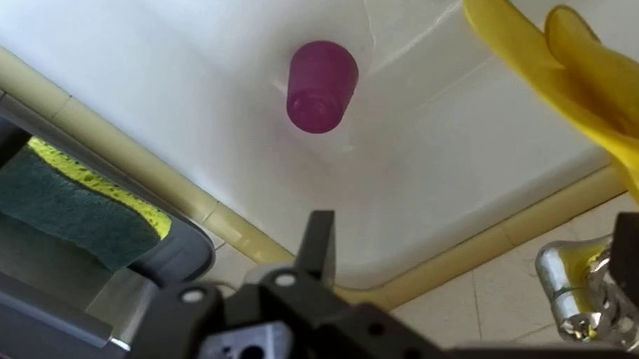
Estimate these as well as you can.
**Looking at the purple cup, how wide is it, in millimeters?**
71

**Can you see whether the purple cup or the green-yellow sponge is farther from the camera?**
purple cup

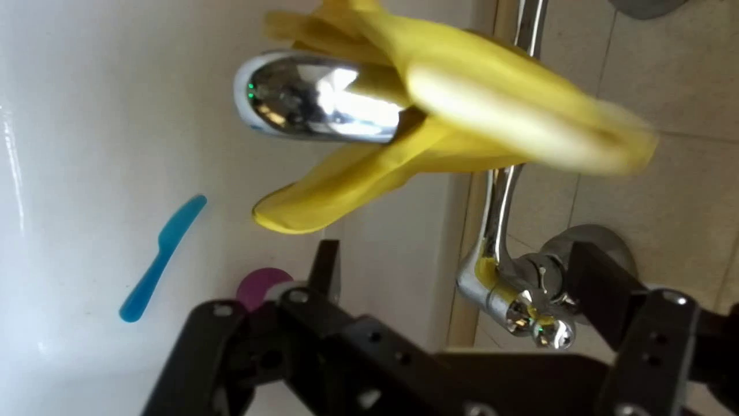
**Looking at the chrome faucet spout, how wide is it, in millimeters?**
27

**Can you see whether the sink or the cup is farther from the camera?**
cup

